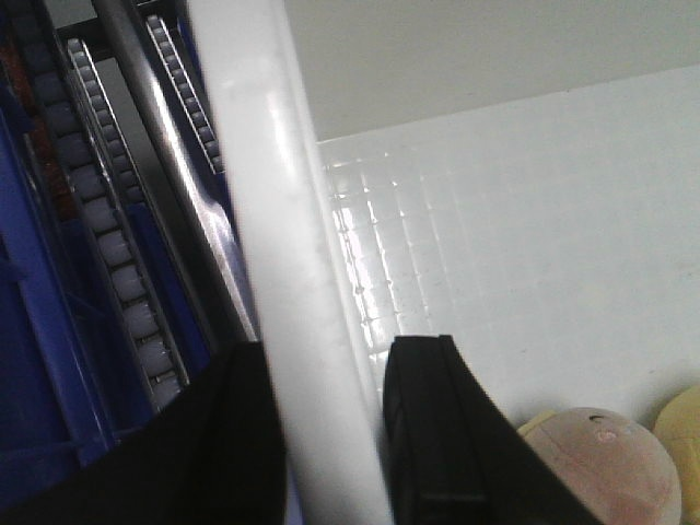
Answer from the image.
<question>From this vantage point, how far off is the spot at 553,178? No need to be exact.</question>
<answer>33 cm</answer>
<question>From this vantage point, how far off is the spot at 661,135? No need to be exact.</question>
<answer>34 cm</answer>
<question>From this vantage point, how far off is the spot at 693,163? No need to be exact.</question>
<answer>34 cm</answer>
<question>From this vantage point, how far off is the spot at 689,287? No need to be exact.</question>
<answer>34 cm</answer>
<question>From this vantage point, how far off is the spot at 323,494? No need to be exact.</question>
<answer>8 cm</answer>
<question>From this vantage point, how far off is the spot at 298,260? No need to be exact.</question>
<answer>8 cm</answer>
